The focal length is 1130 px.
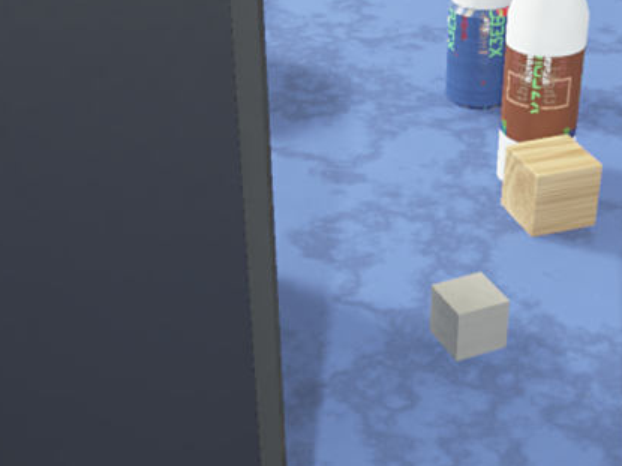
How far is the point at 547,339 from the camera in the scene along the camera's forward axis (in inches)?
29.14

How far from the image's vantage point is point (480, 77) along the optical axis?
39.96 inches

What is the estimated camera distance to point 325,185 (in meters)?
0.925

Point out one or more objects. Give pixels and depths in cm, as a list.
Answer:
- block [550, 185]: 82.8 cm
- jar [477, 41]: 99.8 cm

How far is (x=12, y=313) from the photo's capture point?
0.455m

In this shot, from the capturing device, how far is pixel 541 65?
85.2 centimetres

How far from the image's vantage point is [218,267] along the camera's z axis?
421 mm
